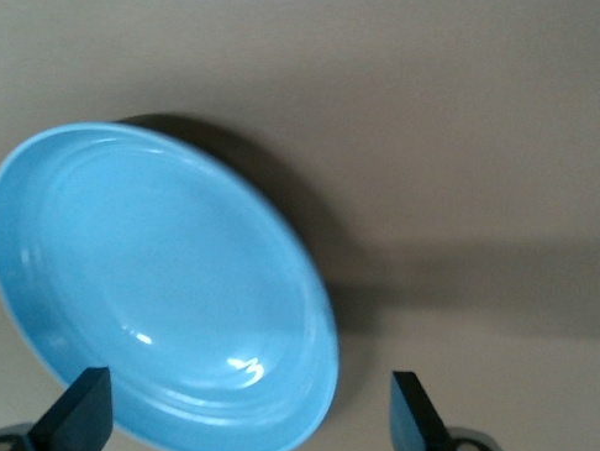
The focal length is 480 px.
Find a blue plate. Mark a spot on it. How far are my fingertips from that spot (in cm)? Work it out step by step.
Where the fingertips would meet: at (255, 382), depth ≈ 16.4 cm
Blue plate: at (140, 261), depth ≈ 24.7 cm
Ahead = object depth − fingertip depth = 24.7 − 16.4 = 8.3 cm
Right of the fingertips ≈ -6.5 cm
Down from the fingertips ≈ -3.2 cm
Total distance = √(ahead² + right² + down²) = √(8.3² + (-6.5)² + (-3.2)²) = 11.0 cm
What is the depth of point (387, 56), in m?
0.173
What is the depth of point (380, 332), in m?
0.225
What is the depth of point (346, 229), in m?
0.208
